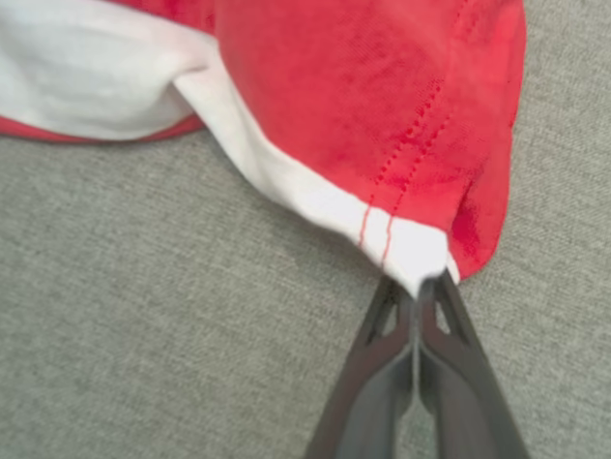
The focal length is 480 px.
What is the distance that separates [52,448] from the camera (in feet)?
0.380

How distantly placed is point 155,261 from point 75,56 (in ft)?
0.167

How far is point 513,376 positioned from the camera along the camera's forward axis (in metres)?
0.104

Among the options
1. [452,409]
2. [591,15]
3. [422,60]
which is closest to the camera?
[452,409]

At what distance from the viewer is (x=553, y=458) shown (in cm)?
9.8

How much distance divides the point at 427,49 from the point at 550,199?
5.4 centimetres

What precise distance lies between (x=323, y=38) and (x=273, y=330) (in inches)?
2.57

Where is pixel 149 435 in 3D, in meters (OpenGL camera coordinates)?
(-0.034, -0.046, -0.113)

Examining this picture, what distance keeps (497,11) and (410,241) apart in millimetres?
78

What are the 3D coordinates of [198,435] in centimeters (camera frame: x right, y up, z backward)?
(-2.3, -4.6, -11.1)

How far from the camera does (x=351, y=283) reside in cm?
11.6

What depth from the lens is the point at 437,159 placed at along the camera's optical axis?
0.097 meters

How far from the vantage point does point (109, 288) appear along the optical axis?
12.4 centimetres

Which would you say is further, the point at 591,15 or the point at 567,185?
the point at 591,15

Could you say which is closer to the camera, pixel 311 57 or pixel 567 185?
pixel 311 57

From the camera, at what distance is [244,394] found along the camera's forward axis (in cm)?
11.2

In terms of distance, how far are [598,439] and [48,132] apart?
0.507ft

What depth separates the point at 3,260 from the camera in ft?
0.426

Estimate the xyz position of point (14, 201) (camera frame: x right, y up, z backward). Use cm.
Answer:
(-7.2, 0.7, -13.4)

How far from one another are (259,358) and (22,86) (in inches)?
3.54

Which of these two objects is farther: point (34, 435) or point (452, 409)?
point (34, 435)

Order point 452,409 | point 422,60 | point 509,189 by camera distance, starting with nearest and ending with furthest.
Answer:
1. point 452,409
2. point 422,60
3. point 509,189

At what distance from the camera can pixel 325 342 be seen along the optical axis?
0.112 m
